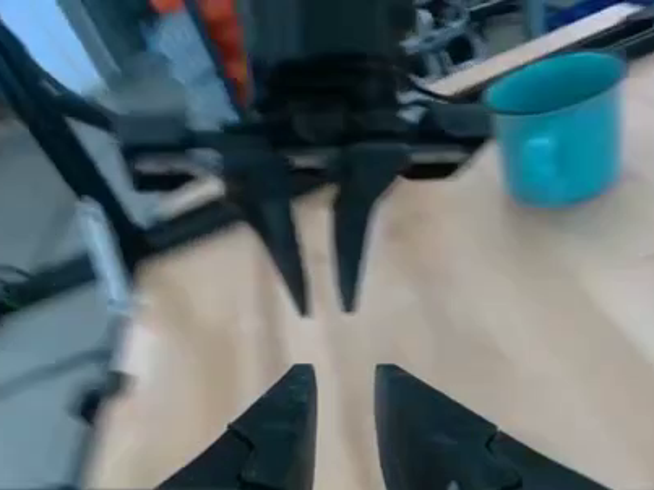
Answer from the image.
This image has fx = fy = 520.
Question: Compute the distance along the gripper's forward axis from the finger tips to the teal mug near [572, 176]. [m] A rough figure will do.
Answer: around 0.35 m

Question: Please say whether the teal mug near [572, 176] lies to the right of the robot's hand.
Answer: yes

